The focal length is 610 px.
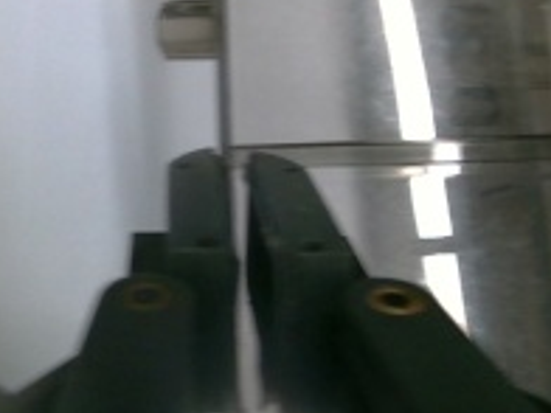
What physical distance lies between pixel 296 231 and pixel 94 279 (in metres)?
0.11

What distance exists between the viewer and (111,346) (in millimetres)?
63

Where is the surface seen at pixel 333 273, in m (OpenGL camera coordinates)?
(0.007, -0.009, -0.081)

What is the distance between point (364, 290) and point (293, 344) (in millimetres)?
12

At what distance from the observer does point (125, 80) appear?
18.8 centimetres

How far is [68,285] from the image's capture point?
0.18 meters

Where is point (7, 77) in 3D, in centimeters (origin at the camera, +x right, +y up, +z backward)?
(-8.7, 4.2, -18.5)

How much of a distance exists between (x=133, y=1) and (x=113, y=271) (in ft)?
0.29

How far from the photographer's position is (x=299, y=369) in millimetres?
82

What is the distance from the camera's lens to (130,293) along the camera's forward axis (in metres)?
0.07

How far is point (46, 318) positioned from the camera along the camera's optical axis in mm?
177

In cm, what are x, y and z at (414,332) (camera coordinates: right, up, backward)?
(1.5, -1.4, -7.1)

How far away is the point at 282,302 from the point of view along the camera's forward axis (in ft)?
0.26

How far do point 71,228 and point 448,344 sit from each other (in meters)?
0.14

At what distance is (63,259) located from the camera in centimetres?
18.0

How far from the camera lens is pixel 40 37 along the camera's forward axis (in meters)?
0.19
